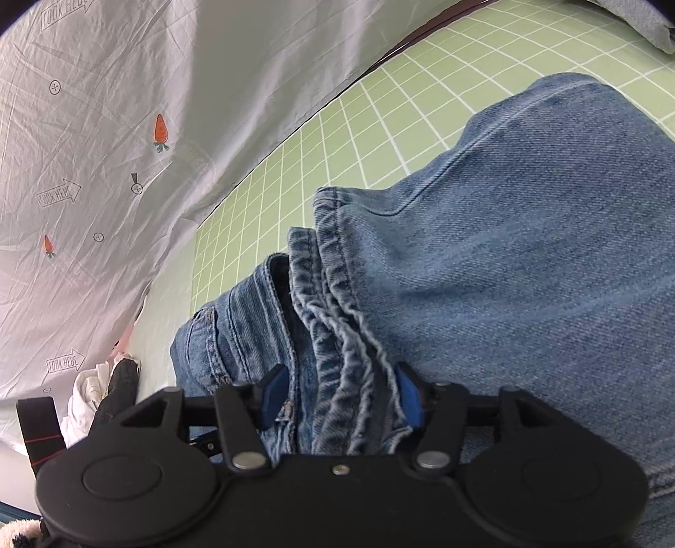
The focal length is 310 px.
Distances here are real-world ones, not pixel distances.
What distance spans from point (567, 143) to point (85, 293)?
913 millimetres

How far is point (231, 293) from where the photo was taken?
19.1cm

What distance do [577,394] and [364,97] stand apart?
0.381 meters

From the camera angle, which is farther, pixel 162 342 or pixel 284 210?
pixel 162 342

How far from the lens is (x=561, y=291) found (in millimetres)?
118

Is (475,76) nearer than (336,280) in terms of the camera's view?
No

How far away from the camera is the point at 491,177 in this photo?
144 millimetres

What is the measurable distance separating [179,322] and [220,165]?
26.8 cm

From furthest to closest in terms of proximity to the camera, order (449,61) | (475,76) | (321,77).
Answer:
(321,77) → (449,61) → (475,76)

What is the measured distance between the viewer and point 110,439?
0.167ft

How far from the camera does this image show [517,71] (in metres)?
0.194

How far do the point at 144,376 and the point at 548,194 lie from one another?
2.081 ft

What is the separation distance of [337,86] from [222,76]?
6.68 inches

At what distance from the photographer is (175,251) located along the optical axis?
602 mm

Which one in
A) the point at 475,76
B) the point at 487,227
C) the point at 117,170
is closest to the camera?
the point at 487,227

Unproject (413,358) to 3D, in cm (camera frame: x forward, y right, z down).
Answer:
(14.4, 3.2, 3.2)

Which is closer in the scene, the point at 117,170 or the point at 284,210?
the point at 284,210

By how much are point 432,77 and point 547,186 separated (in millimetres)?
227

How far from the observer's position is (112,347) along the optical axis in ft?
2.238

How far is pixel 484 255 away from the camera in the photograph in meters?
0.142

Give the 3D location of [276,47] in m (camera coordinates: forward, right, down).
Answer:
(0.330, -0.094, -0.335)

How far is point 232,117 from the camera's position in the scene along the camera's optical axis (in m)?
0.412

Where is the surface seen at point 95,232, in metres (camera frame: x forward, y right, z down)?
(0.523, -0.549, -0.129)
